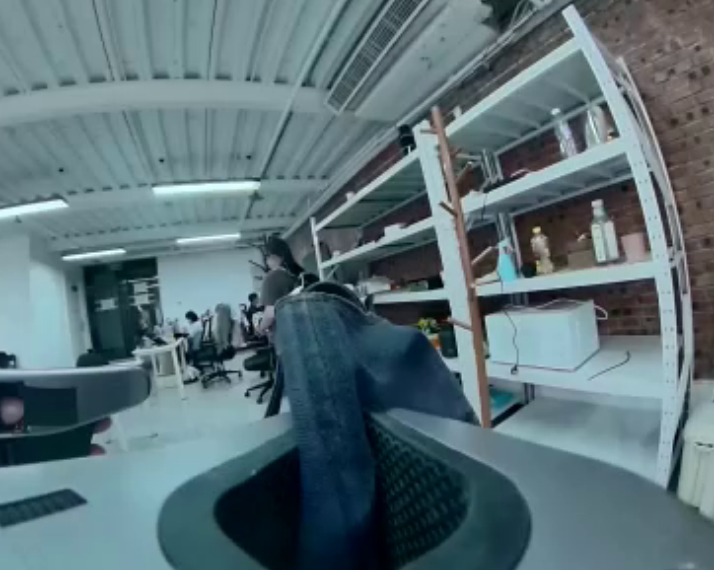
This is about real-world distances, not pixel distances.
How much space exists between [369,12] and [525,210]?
65.63 inches

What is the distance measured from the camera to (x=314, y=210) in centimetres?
466.6

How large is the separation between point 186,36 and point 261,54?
0.540 metres

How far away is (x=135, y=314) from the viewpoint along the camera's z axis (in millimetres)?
4864

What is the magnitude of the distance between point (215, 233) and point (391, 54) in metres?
4.431

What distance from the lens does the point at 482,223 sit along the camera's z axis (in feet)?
6.394

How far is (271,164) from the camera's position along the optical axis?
3598mm

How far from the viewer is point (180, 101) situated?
175.0 cm

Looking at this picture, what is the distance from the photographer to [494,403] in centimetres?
180.0

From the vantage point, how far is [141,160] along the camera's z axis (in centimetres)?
266.5

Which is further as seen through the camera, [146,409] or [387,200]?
[146,409]

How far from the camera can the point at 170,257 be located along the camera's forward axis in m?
4.885

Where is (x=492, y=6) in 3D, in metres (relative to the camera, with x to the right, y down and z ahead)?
(0.808, -1.627, 1.250)

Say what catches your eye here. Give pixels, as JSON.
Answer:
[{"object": "blue jeans", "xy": [328, 456]}]

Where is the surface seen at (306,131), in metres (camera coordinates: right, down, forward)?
(-0.547, -1.665, 2.960)

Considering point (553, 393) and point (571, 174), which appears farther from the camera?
point (553, 393)

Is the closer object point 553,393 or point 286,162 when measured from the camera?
point 553,393

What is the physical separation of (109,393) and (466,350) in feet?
5.272
